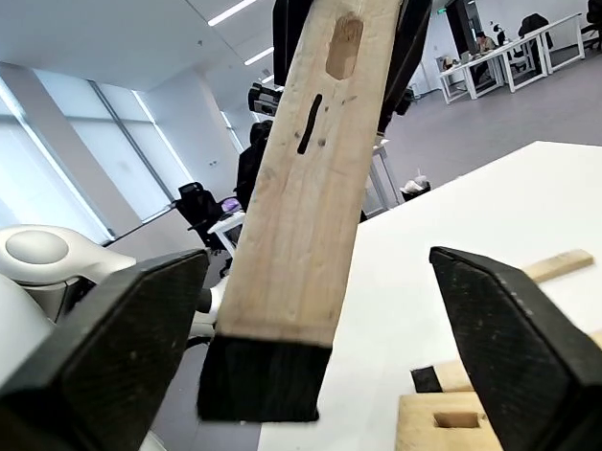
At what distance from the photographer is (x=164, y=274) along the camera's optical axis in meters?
0.07

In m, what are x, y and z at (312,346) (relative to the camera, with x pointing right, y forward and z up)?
(0.003, 0.089, -0.038)

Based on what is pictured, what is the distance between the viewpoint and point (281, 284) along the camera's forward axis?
0.09 metres

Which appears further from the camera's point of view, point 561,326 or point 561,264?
point 561,264

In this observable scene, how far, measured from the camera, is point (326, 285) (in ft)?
0.30

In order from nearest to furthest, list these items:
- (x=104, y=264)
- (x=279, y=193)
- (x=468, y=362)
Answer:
1. (x=468, y=362)
2. (x=279, y=193)
3. (x=104, y=264)

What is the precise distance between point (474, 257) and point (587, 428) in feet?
0.14

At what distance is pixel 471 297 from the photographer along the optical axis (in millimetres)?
73

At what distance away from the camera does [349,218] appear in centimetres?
9.9

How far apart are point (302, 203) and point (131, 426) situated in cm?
7.3

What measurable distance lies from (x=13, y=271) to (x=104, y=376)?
25.1cm

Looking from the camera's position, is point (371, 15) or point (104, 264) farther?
point (104, 264)

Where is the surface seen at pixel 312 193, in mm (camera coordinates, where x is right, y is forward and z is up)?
(4, 101, 11)

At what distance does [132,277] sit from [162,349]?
20mm

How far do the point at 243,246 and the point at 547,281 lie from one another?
40.2 centimetres

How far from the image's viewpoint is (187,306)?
0.09m

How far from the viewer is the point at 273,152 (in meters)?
0.10

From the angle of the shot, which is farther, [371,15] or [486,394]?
[371,15]

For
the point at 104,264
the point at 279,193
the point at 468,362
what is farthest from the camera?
the point at 104,264

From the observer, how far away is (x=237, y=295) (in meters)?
0.09

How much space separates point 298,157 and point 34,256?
0.26 meters

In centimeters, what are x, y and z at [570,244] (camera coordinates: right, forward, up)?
(35.6, 37.0, -2.5)

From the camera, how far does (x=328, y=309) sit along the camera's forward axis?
0.09m
